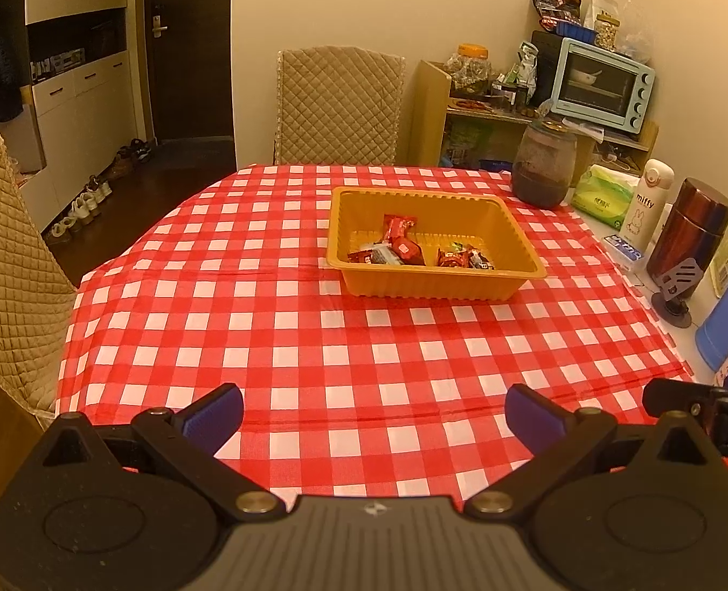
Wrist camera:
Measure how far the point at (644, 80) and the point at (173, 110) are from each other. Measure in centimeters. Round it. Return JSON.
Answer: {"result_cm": 321}
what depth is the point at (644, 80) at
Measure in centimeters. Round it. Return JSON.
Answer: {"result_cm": 108}
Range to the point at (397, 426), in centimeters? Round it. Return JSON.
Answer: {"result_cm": 37}
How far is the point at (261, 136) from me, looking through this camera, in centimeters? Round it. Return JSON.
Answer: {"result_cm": 152}
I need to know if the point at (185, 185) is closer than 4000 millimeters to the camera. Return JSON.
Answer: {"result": true}
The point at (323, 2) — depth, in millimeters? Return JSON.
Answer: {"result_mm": 1186}
